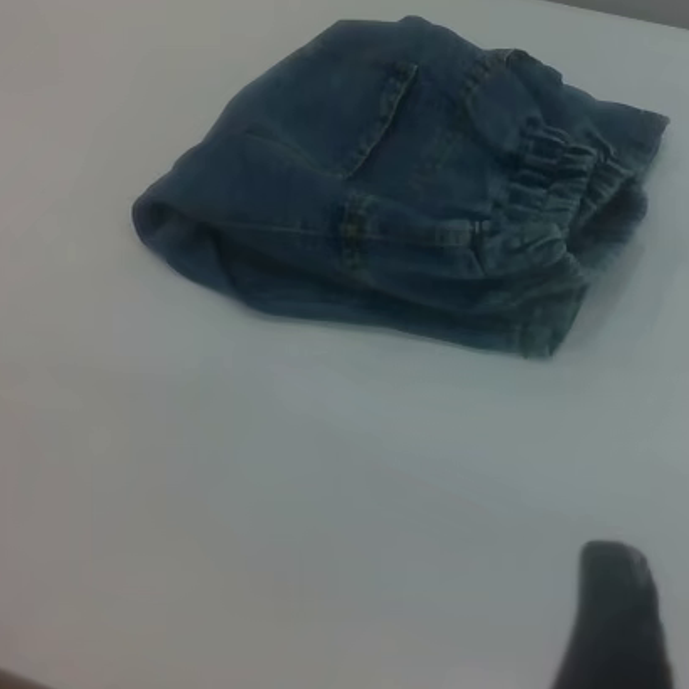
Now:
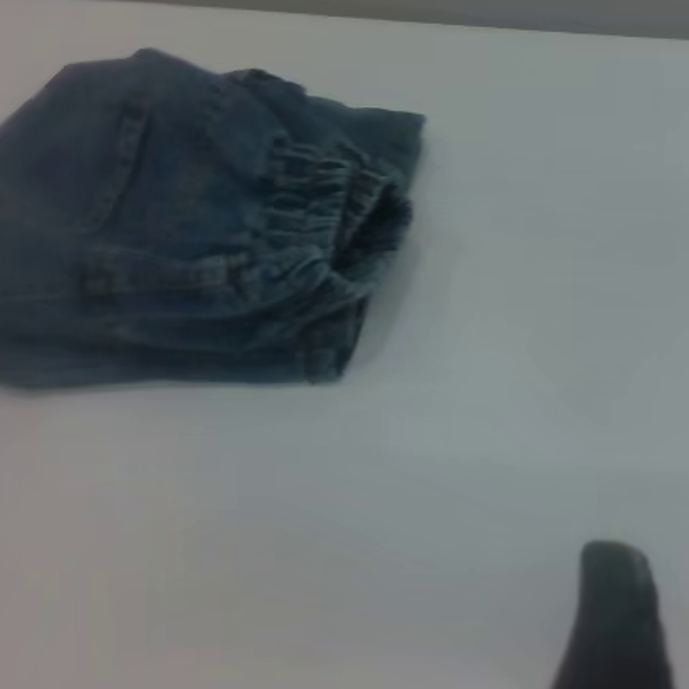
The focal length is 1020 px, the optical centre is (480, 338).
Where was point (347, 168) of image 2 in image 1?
[593, 157]
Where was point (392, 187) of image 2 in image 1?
[632, 181]
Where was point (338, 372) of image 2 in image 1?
[550, 350]
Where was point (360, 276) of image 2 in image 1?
[590, 262]
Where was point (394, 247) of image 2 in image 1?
[622, 240]
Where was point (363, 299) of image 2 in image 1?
[586, 286]
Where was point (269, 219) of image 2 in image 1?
[511, 193]
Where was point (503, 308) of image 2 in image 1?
out of view
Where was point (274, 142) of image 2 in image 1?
[528, 121]
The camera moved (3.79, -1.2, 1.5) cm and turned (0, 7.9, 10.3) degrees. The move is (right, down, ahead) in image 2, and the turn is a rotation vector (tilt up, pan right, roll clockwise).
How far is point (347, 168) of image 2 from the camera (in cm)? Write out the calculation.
Same point in image 1: (593, 157)
Lens distortion: small
With the camera's turn undone = (593, 157) rotated by (0, -7.9, -10.3) degrees = (419, 153)
Disparity in x = 419 - 347 = 72 px
Pixels from centre = 419 - 480 = -61 px
Depth = (focal length * move right - pixels from centre * move ahead) / disparity = (1020 * 3.79 - (-61) * 1.5) / 72 = (3865.8 - (-91.5)) / 72 = 3957.3 / 72 = 55.0 cm
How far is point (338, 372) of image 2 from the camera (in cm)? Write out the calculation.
Same point in image 1: (550, 350)
Lens distortion: small
With the camera's turn undone = (550, 350) rotated by (0, -7.9, -10.3) degrees = (411, 350)
Disparity in x = 411 - 338 = 73 px
Pixels from centre = 411 - 480 = -69 px
Depth = (focal length * move right - pixels from centre * move ahead) / disparity = (1020 * 3.79 - (-69) * 1.5) / 73 = (3865.8 - (-103.5)) / 73 = 3969.3 / 73 = 54.4 cm
